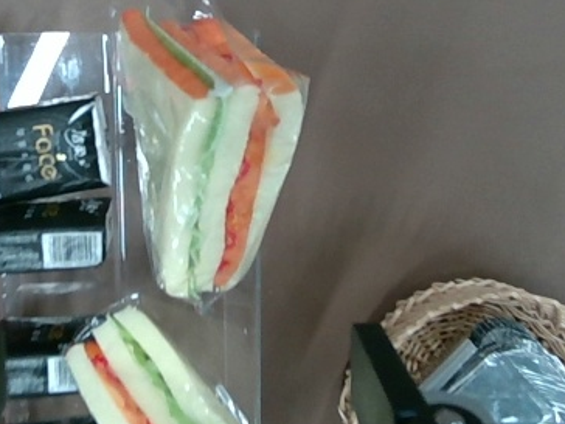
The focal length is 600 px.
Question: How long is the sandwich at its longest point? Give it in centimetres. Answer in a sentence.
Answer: Judging from the image, the sandwich is about 14.3 cm long.

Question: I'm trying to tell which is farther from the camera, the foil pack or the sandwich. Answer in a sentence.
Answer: Looking at the foil pack and the sandwich, the one further back is the foil pack.

